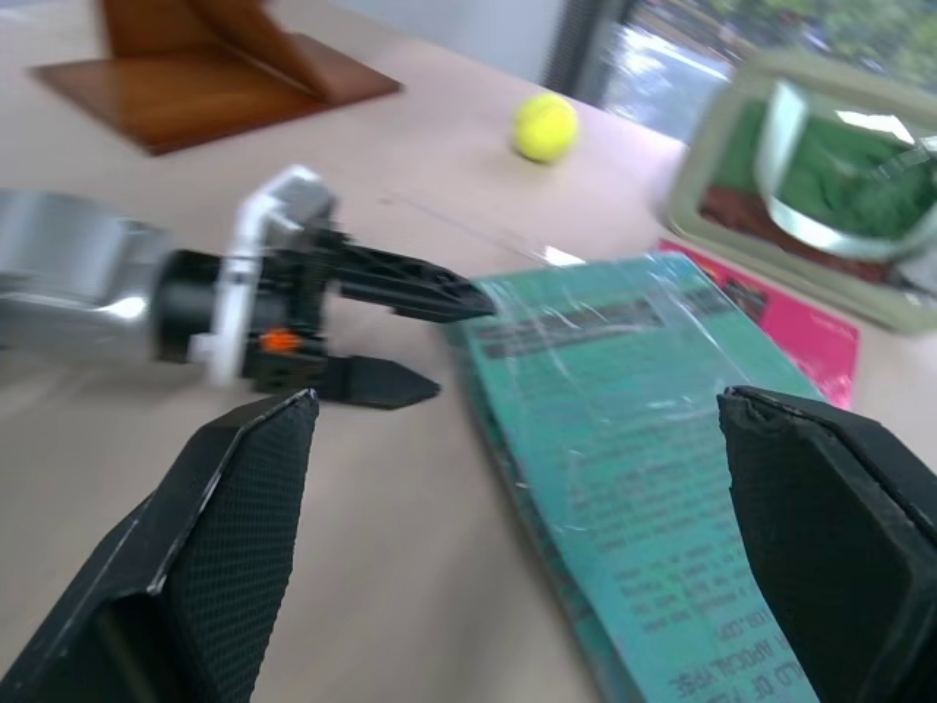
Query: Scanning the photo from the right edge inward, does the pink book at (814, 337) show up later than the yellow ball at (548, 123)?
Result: no
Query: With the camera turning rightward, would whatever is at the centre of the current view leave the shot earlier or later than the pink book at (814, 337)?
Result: earlier
